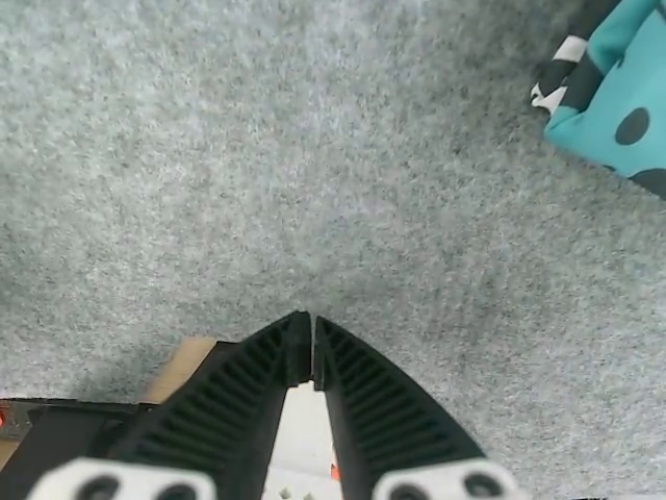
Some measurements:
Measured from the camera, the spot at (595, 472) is 10.6 in away.
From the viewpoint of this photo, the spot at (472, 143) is 7.0 in away.
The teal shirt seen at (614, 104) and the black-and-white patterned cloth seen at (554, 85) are 1.0 in apart.
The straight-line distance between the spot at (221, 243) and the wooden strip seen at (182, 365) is 3.1 in.
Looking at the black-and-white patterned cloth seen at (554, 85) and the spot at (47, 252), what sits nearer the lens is the black-and-white patterned cloth seen at (554, 85).
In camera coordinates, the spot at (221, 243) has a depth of 8.1 in.
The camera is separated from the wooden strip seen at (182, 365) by 9.6 in.
